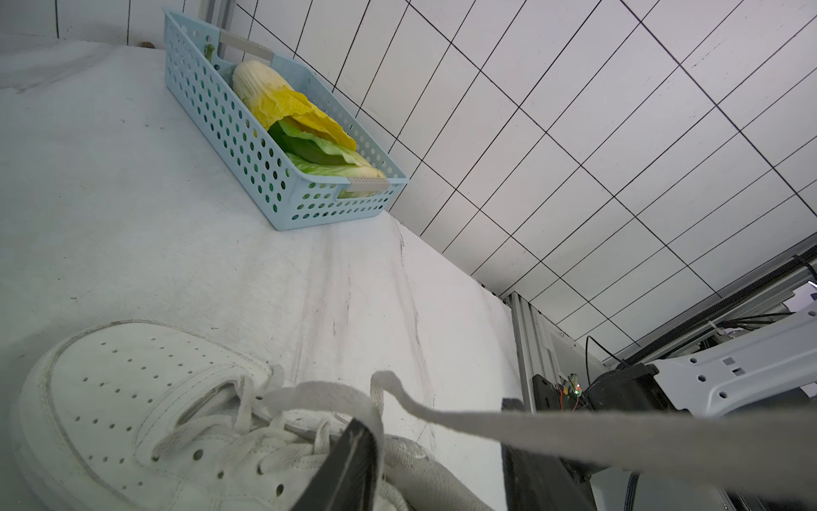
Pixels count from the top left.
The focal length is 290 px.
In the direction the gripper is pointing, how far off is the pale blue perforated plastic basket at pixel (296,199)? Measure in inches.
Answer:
9.0 in.
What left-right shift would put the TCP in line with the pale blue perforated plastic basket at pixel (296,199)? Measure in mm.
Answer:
Left: 132 mm.
